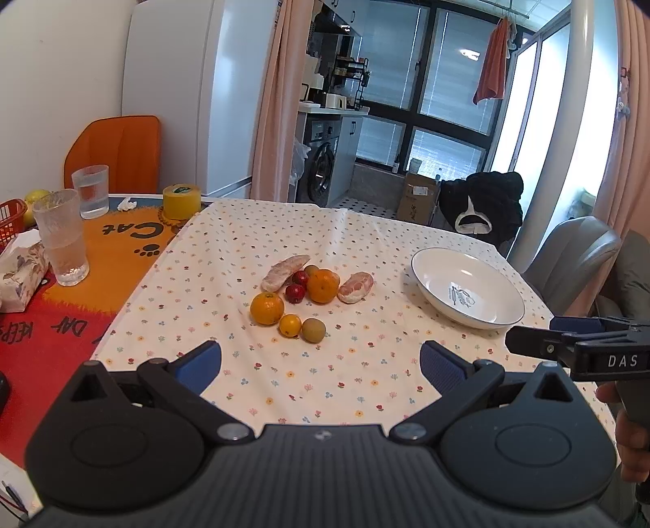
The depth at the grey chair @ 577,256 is 93 centimeters.
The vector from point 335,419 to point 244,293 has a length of 21 centimeters.
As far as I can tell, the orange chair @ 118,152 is 91 centimeters from the camera.
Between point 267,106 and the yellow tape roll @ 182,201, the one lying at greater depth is point 267,106.
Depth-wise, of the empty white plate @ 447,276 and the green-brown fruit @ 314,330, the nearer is the green-brown fruit.
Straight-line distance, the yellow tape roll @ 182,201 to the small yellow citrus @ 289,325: 36 centimeters.
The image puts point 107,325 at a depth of 29 centimeters.
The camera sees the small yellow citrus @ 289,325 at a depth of 33 centimeters.
